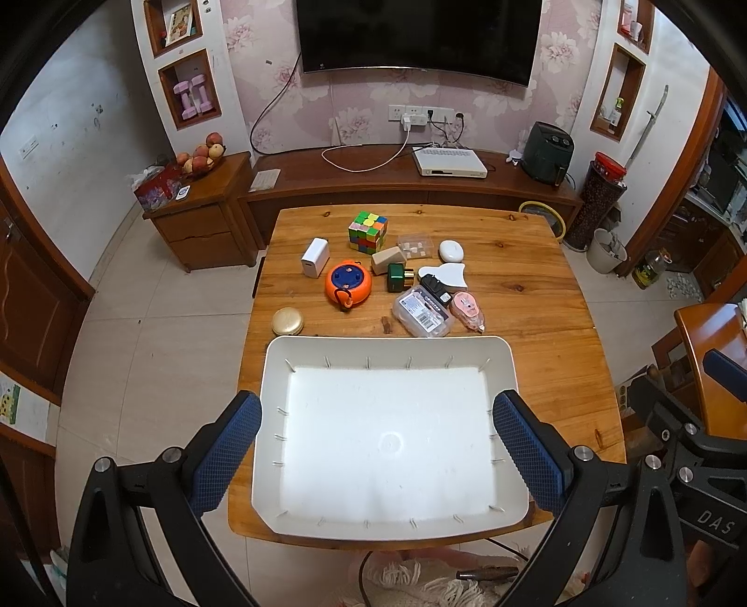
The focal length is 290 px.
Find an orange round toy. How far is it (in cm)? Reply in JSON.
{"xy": [347, 279], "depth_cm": 49.5}
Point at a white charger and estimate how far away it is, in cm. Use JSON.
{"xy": [314, 258], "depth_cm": 51.5}
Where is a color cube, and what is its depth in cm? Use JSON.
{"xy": [368, 231], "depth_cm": 53.2}
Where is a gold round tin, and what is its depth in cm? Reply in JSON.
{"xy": [288, 322], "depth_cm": 48.6}
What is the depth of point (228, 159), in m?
1.179
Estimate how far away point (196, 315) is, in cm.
127.2
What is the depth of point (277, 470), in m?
0.354
